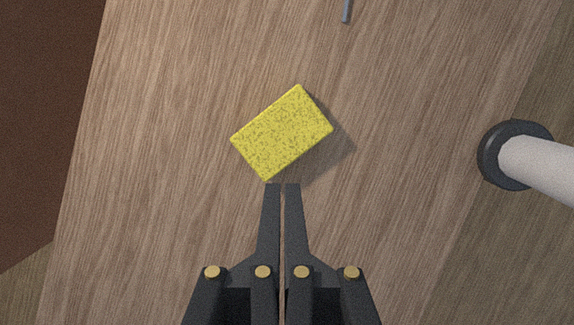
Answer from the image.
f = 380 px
viewer distance to the sponge at pixel (281, 133) (mm): 458
viewer distance to the point at (177, 71) (mm): 479
depth reading for the point at (545, 229) (mm): 1207
farther of the point at (342, 232) and the point at (492, 282): point at (492, 282)
the point at (480, 282) depth value (mm): 1246
Distance (the point at (545, 229), the sponge at pixel (281, 133)) (mm): 1135
the point at (443, 211) → the point at (492, 282) length (mm): 924
